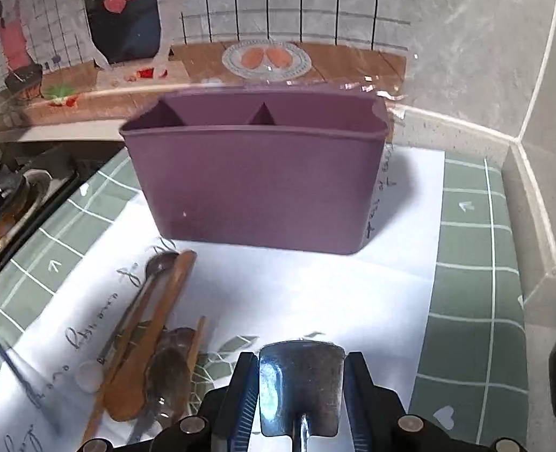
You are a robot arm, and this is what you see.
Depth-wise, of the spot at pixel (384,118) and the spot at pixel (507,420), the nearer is the spot at pixel (507,420).
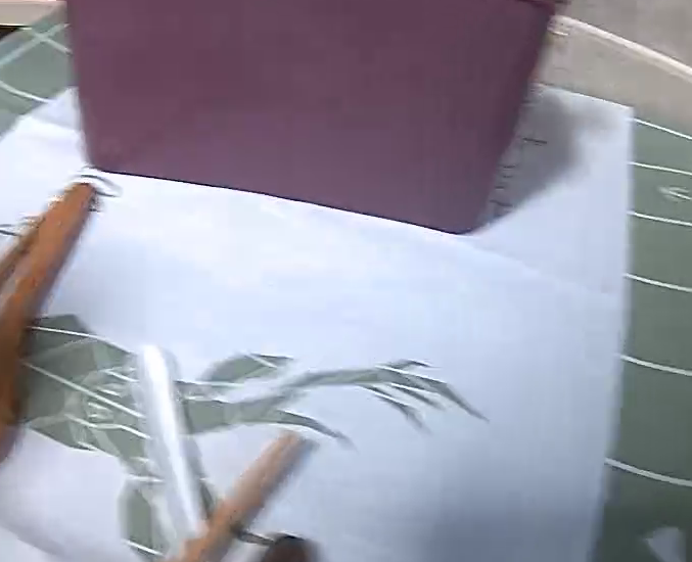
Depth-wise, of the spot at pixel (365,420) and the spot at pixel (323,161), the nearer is the spot at pixel (365,420).
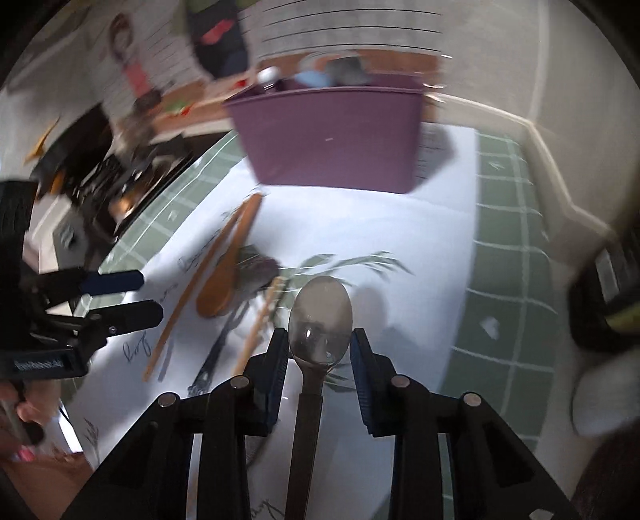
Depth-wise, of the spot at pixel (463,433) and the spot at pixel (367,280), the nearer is the spot at pixel (463,433).
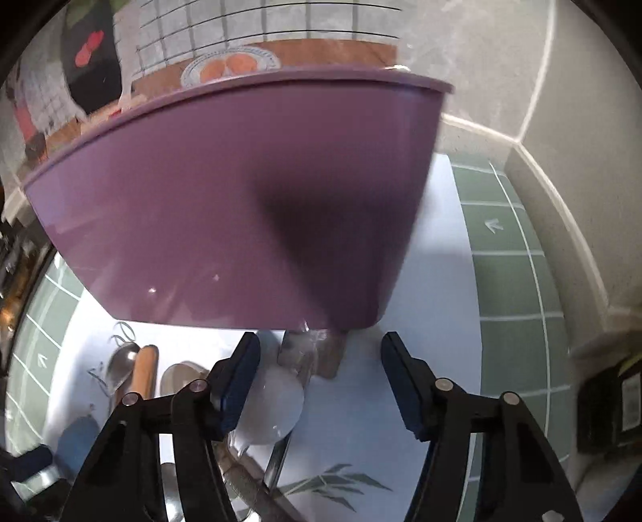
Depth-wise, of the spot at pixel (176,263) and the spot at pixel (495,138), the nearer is the spot at pixel (176,263).
